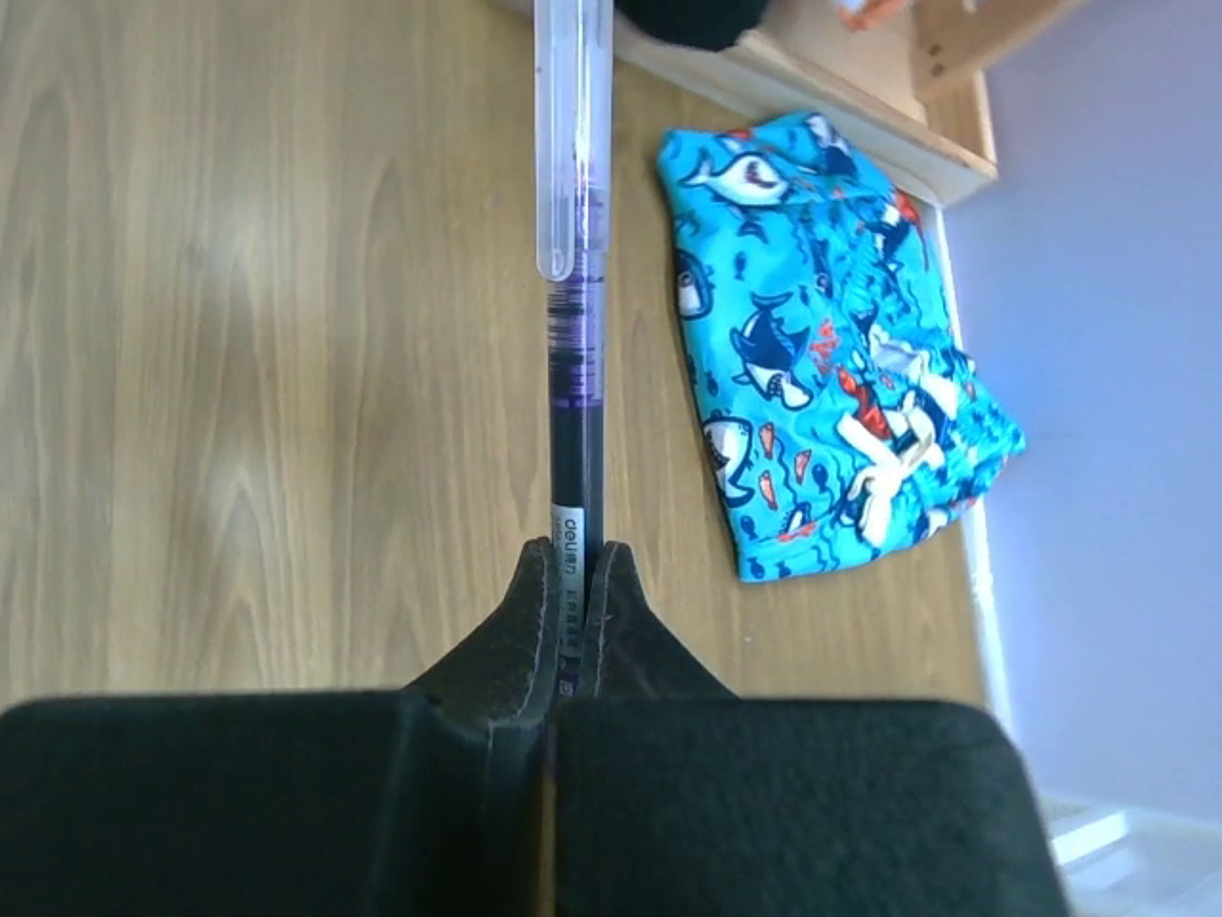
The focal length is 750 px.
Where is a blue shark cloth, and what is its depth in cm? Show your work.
Pixel: (854, 430)
Edge pixels: (780, 119), (893, 549)
Size in the image = √((893 − 780)² + (549 − 119)²) = 445 px
Physical size ≈ 30.0 cm
Depth = focal length × physical size / size in the image = 750 × 30.0 / 445 = 50.6 cm
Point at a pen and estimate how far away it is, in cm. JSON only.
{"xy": [569, 27], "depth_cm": 11.2}
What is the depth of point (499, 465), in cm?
37.8
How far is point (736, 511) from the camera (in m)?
0.438
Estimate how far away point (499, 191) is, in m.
0.409
